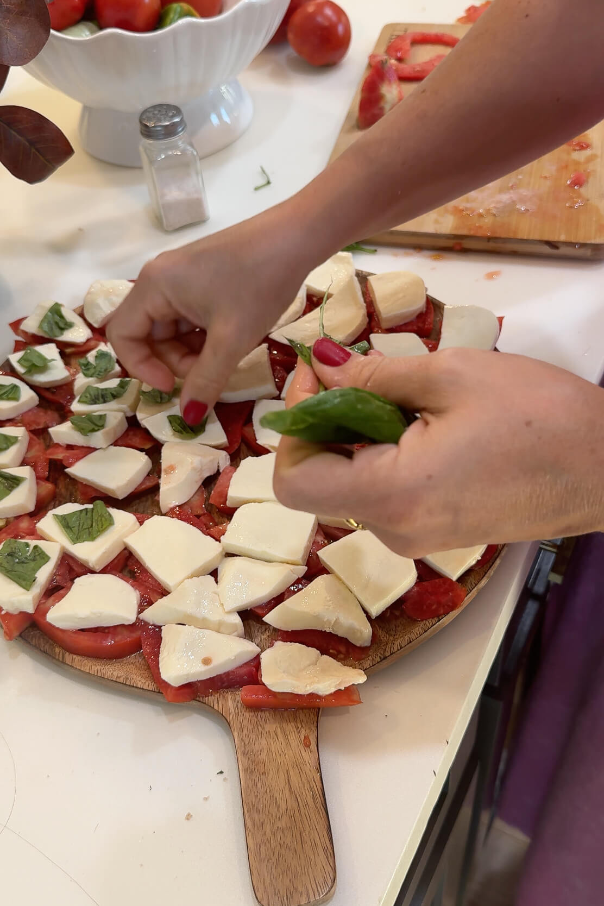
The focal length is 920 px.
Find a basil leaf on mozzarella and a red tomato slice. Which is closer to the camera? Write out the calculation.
Basil leaf on mozzarella: pixel (86, 523), depth ≈ 55.1 cm
Red tomato slice: pixel (297, 700), depth ≈ 48.4 cm
Depths: 48.4 < 55.1
Closer: red tomato slice
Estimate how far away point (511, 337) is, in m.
0.655
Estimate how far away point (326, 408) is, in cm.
39.9
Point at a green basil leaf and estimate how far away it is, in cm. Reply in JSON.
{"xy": [340, 417], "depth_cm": 40.3}
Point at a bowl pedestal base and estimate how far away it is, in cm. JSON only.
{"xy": [199, 117], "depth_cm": 80.0}
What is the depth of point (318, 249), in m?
0.516
